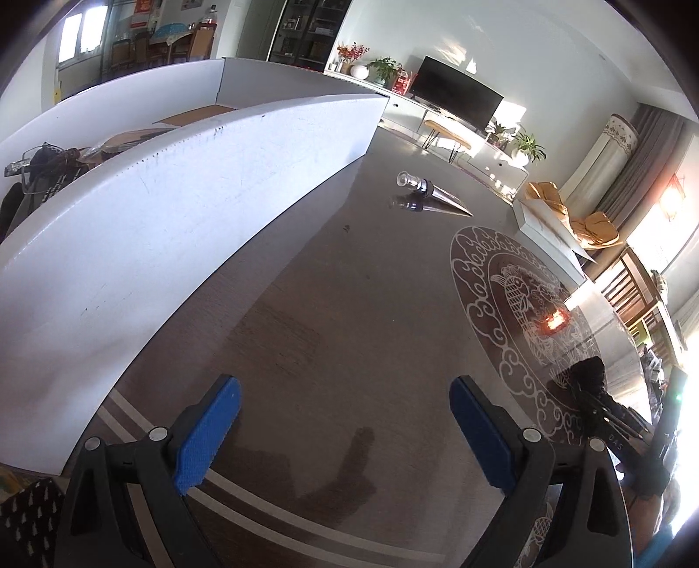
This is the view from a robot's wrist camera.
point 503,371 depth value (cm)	19.4
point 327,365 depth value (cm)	15.2
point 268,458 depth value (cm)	11.2
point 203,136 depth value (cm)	8.8
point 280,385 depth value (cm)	13.7
